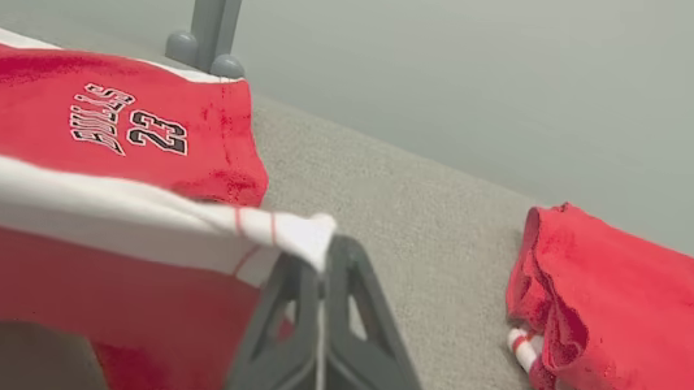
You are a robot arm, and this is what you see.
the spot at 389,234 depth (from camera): 14 inches
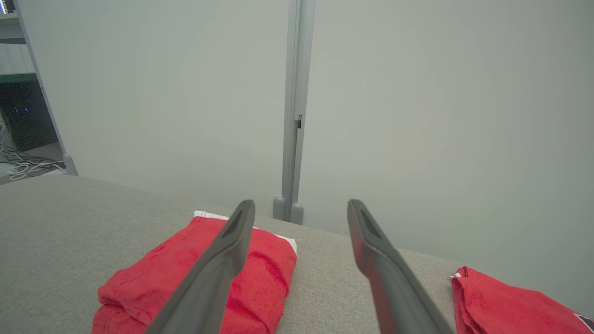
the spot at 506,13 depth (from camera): 16 inches
